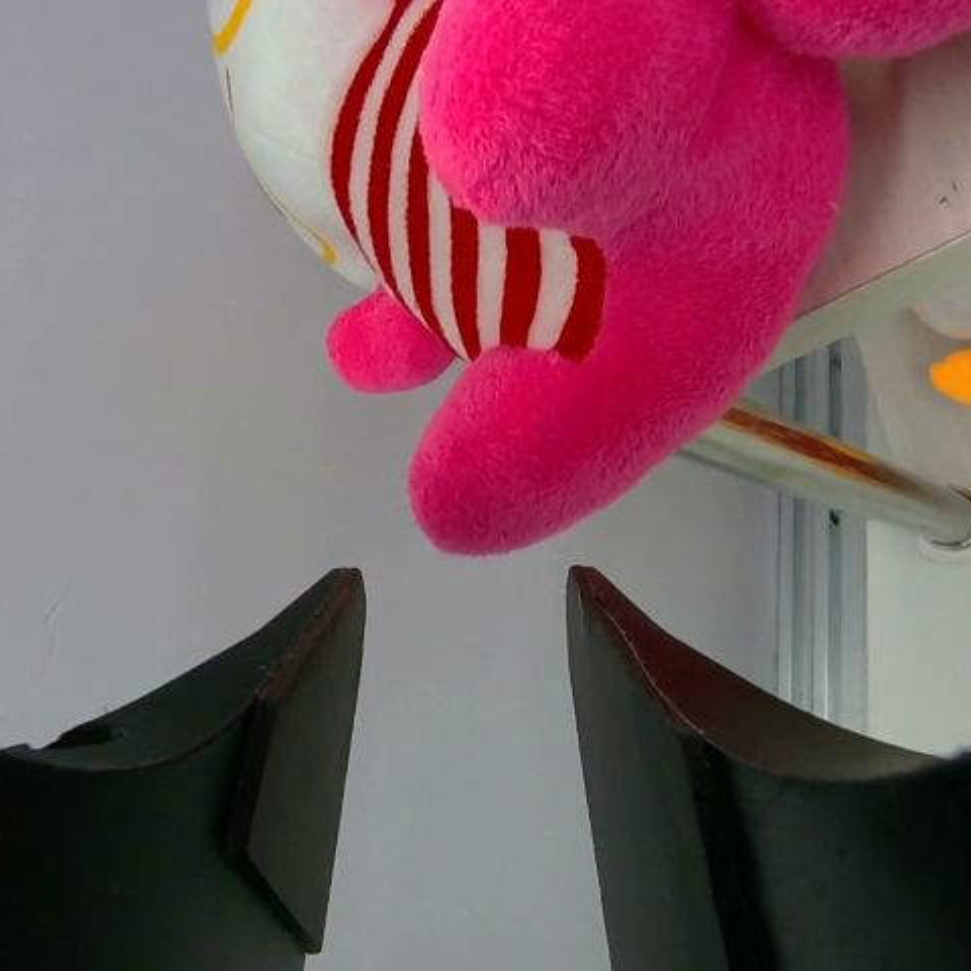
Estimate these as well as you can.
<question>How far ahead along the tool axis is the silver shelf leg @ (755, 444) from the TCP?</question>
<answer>The silver shelf leg: 8.9 cm.</answer>
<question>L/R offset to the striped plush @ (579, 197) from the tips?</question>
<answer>From here, 1.4 cm to the right.</answer>
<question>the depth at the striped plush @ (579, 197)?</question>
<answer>9.9 cm, roughly.</answer>
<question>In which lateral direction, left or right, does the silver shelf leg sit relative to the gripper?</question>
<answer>Pretty sure it's right.</answer>
